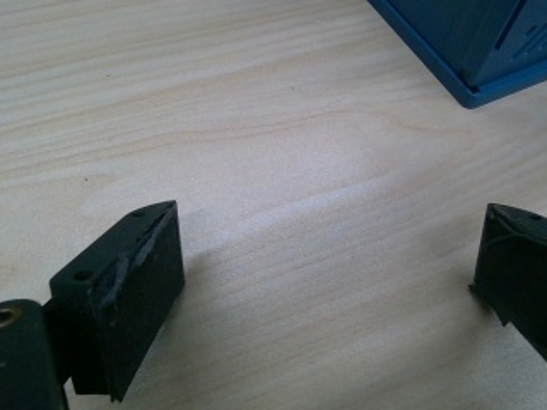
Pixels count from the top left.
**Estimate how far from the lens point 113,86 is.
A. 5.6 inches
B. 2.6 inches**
A. 5.6 inches

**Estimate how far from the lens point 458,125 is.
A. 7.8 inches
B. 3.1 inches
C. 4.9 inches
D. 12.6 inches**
C. 4.9 inches

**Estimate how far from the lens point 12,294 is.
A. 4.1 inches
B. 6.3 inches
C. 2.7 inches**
A. 4.1 inches

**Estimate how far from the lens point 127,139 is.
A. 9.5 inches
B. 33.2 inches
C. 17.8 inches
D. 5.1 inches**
D. 5.1 inches

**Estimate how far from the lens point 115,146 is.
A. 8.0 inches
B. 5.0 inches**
B. 5.0 inches

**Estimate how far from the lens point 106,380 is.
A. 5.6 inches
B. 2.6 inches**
B. 2.6 inches

